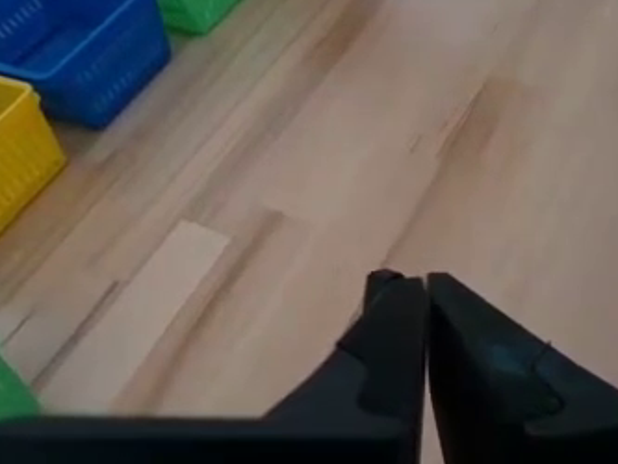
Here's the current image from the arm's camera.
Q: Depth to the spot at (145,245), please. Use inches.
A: That's 15 in.
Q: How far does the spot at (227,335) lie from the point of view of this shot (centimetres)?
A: That's 33 cm.
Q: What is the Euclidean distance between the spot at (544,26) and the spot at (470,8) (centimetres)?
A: That's roughly 6 cm.
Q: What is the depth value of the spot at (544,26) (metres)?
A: I'd say 0.40 m.
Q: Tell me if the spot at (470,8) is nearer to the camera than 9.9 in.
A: no
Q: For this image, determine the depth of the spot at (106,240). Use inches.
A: Looks like 16 in.
